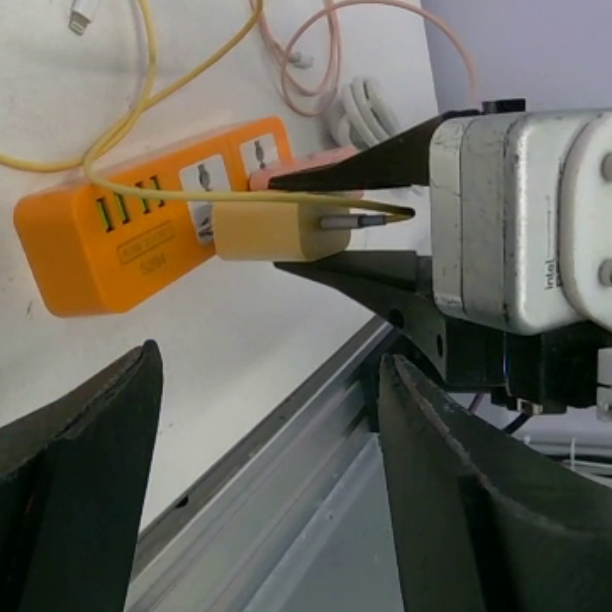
Does the TCP fall short of the orange power strip after 3.8 cm along its heading? Reply YES or NO.

YES

If I wanted my jaws lined up with the orange power strip, how far would I slide sideways? I need it in centimeters.

left: 6.4

